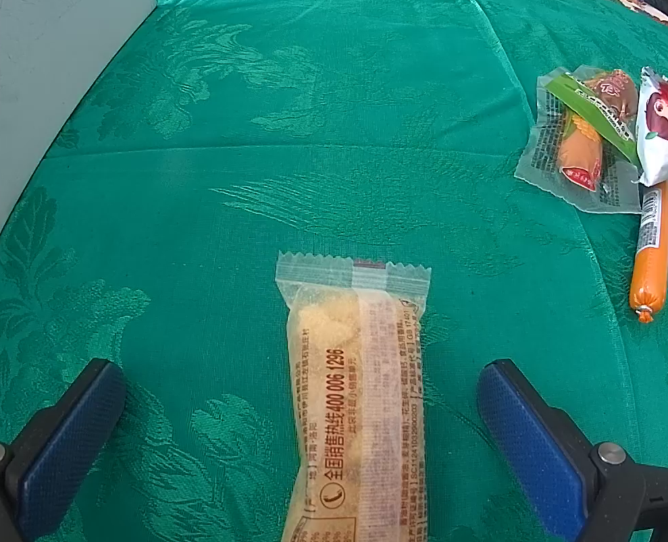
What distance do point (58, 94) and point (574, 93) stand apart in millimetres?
261

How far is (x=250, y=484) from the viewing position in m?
0.098

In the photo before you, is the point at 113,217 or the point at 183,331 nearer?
the point at 183,331

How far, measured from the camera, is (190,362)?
11.5cm

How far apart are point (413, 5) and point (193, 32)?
161 mm

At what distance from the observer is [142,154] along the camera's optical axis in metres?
0.159

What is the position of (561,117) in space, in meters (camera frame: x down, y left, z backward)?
(-0.074, -0.116, -0.175)

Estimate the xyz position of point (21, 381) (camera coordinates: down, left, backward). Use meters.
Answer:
(0.038, 0.100, -0.103)

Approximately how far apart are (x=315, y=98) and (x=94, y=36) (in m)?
0.136

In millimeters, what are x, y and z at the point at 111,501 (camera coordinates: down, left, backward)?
(65, 59, -90)

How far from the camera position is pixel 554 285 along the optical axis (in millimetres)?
136

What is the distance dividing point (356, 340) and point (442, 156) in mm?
102

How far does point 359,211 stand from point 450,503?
101 millimetres

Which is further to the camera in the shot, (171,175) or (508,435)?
(171,175)

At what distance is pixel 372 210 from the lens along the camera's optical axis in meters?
0.149

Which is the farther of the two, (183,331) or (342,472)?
(183,331)

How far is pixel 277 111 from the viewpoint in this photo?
178 millimetres

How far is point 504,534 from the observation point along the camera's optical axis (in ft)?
0.302

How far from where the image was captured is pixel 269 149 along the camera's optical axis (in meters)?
0.164

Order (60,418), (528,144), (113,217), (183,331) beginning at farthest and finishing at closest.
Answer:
(528,144)
(113,217)
(183,331)
(60,418)

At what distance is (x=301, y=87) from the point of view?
189mm

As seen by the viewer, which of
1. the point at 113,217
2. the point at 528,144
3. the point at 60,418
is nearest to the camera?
the point at 60,418

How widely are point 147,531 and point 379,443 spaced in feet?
0.219
